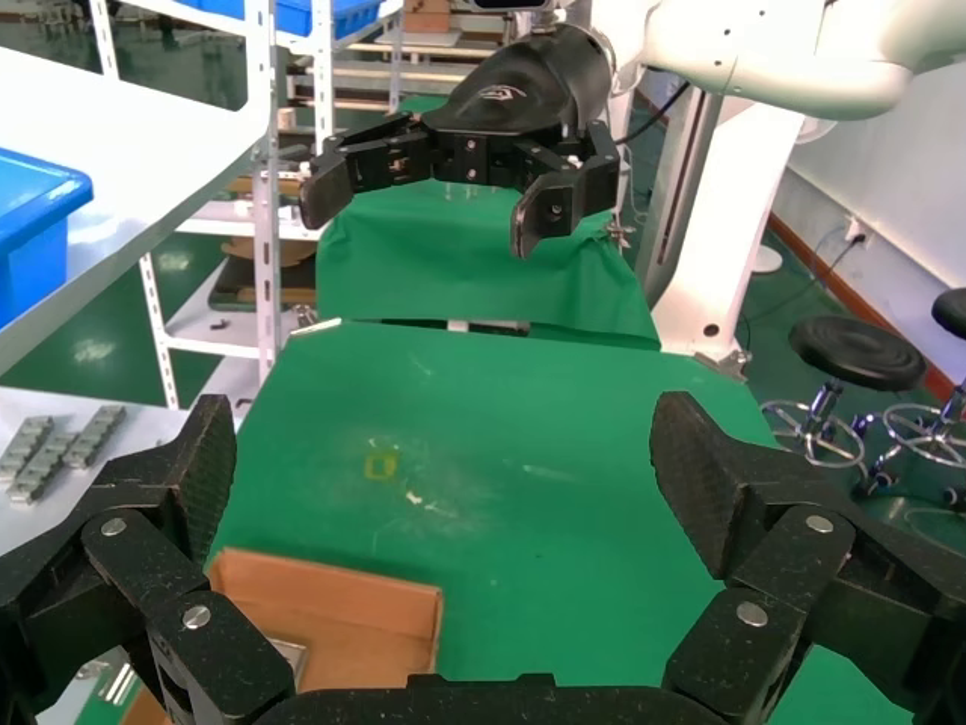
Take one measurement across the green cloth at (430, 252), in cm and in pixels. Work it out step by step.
Physical size ~ 63.6 cm
Opposite edges: (320, 242), (633, 273)
Size in the image = sqrt((633 - 320)**2 + (273 - 242)**2) = 315 px
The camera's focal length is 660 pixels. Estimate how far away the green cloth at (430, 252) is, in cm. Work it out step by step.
Distance from the camera = focal length * physical size / size in the image = 660 * 63.6 / 315 = 133.3 cm
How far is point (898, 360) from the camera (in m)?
1.667
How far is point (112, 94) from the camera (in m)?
0.658
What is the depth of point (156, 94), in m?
0.677
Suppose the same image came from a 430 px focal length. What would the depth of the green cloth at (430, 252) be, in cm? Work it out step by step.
Distance from the camera = focal length * physical size / size in the image = 430 * 63.6 / 315 = 86.8 cm
